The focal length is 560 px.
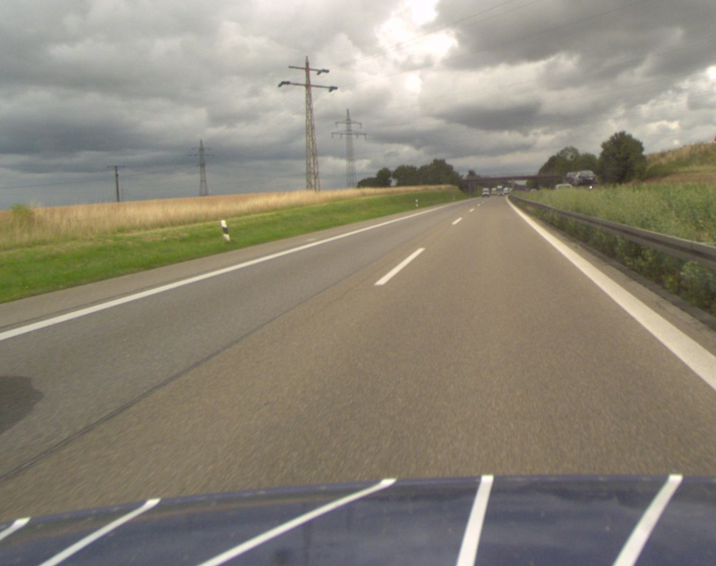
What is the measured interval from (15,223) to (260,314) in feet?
62.1

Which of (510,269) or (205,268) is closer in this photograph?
(510,269)

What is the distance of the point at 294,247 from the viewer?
19.1m

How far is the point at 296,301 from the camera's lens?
9501mm

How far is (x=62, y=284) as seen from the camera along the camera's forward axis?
502 inches

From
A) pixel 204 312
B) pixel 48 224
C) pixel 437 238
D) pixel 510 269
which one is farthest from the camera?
pixel 48 224

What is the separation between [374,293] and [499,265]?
11.5 feet

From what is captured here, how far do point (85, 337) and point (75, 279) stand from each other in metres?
5.96

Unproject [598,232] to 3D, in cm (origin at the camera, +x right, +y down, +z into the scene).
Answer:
(561, -108, 1214)

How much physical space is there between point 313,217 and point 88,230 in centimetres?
1505

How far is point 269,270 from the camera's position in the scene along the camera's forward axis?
44.6 ft

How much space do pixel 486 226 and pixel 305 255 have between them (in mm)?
10186

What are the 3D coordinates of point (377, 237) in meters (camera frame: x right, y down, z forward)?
(0.87, -1.71, 21.36)

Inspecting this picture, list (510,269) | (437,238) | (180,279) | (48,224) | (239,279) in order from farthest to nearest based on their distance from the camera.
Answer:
1. (48,224)
2. (437,238)
3. (180,279)
4. (239,279)
5. (510,269)

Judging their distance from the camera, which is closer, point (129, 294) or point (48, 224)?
point (129, 294)

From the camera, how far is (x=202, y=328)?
317 inches

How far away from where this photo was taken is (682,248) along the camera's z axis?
735 centimetres

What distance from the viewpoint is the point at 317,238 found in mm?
22511

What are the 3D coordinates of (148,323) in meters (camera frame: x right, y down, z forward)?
(-2.74, 0.50, 8.76)

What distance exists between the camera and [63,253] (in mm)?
18154

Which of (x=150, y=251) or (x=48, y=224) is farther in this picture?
(x=48, y=224)

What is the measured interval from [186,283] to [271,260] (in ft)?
11.0

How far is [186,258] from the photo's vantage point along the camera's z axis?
17.0 meters
